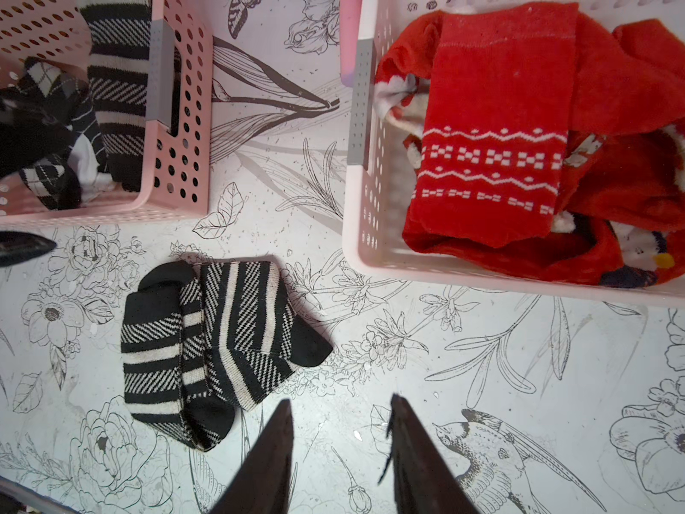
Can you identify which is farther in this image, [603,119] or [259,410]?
[259,410]

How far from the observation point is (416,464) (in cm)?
6.9

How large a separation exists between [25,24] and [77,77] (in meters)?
0.061

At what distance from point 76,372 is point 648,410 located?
1.752ft

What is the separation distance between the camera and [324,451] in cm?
26.0

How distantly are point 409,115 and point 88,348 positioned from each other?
15.83 inches

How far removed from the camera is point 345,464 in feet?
0.837

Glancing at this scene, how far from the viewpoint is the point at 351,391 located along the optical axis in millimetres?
258

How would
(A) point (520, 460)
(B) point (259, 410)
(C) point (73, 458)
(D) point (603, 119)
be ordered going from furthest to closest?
(C) point (73, 458)
(B) point (259, 410)
(A) point (520, 460)
(D) point (603, 119)

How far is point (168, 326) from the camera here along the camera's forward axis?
0.882ft

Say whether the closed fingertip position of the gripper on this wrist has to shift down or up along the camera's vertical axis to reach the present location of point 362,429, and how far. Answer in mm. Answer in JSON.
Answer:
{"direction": "down", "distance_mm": 91}

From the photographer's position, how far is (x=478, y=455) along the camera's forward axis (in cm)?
23.3

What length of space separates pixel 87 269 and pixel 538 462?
477 mm

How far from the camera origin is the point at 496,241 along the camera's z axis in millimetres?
179

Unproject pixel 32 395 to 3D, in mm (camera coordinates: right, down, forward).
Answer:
(-364, 152, 338)

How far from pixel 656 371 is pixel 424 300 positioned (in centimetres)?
16.7

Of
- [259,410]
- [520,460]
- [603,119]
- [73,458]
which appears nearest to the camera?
[603,119]

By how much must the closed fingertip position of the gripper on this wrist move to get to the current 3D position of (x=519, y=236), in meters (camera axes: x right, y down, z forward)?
(0.105, -0.061, 0.076)

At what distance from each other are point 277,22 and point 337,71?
8.9cm

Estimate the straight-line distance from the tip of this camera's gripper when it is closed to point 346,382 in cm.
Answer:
17.2

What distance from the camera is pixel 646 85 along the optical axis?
14.6 centimetres

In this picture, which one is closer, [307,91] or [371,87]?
[371,87]

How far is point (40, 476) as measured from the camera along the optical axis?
32.9 centimetres

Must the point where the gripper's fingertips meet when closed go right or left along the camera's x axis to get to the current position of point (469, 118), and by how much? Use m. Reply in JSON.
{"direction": "right", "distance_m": 0.077}

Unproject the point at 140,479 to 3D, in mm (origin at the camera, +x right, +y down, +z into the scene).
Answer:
(-209, 213, 299)

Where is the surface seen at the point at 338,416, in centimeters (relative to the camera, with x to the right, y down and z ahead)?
(-0.4, 13.2, 25.9)

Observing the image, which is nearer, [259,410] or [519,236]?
[519,236]
